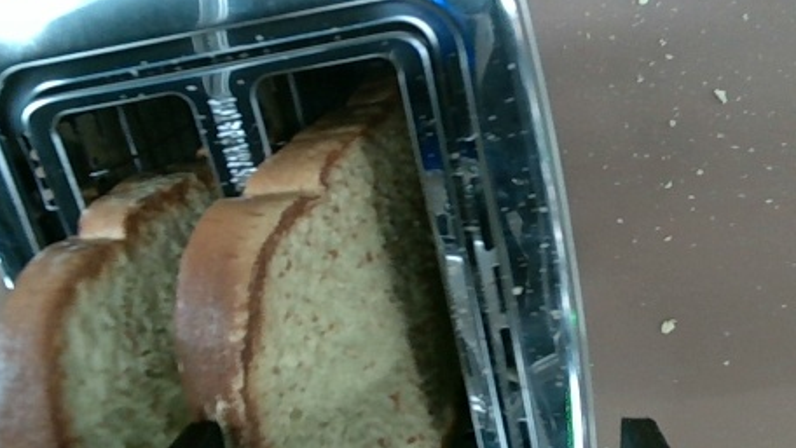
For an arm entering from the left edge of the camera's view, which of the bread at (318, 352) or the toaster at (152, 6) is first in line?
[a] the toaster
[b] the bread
[a]
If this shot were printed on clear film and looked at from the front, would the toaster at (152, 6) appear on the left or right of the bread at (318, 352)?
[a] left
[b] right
[a]
